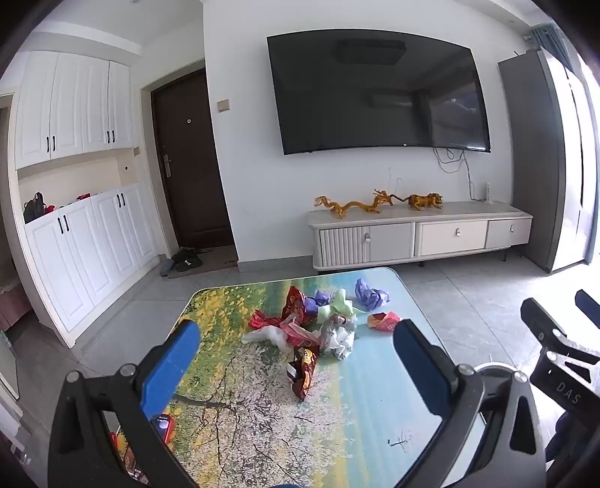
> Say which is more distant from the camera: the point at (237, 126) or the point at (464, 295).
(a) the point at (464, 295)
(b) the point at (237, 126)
b
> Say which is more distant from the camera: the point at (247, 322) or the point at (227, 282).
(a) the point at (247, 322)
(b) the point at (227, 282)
b
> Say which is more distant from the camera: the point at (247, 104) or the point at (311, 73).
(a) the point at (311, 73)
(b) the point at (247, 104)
b
